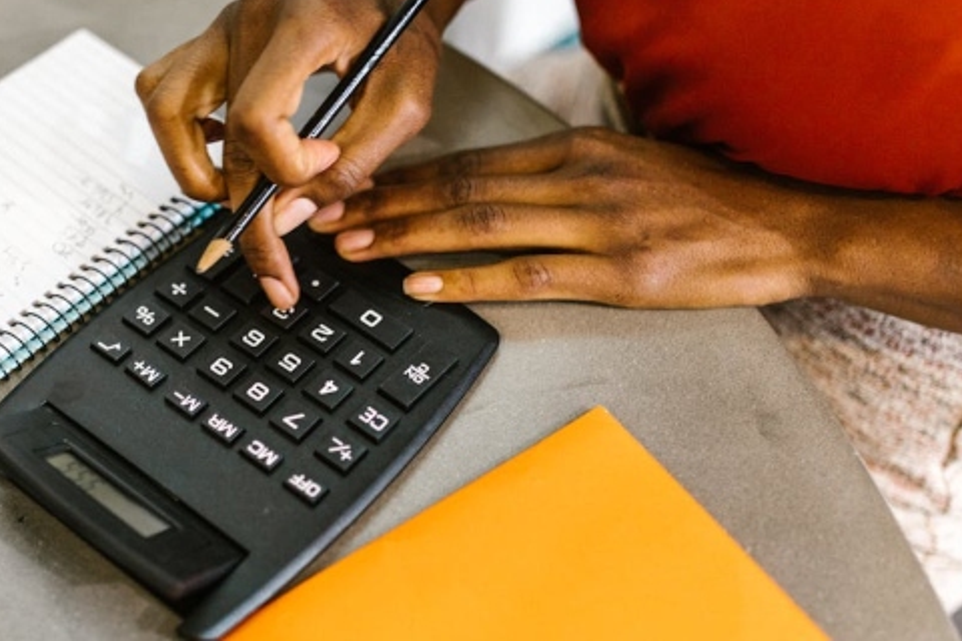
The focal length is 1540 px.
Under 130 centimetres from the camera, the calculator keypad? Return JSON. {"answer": true}
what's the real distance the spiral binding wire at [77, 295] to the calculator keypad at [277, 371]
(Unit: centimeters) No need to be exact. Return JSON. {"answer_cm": 8}
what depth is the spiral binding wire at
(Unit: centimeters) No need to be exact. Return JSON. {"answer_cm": 56}
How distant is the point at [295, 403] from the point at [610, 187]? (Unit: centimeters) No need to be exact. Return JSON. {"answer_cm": 16}
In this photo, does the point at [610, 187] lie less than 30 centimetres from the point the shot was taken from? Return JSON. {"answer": false}
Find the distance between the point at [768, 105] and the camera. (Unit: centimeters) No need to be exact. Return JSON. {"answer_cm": 57}
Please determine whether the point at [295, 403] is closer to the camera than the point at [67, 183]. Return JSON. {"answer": true}
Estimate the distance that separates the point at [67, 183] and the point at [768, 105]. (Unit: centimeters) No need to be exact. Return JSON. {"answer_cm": 27}
